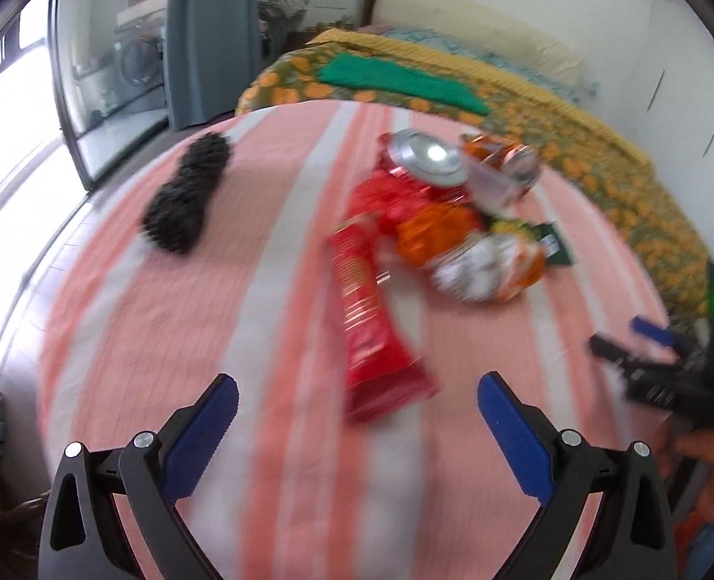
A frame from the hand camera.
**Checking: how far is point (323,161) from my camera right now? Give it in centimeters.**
26.9 centimeters.

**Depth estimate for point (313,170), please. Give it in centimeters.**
25.6 centimeters.

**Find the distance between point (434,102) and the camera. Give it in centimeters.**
45.0 centimeters.

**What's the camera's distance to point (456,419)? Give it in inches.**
5.5 inches.

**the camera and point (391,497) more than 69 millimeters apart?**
Yes.

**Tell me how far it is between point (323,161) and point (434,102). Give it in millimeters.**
334 millimeters.

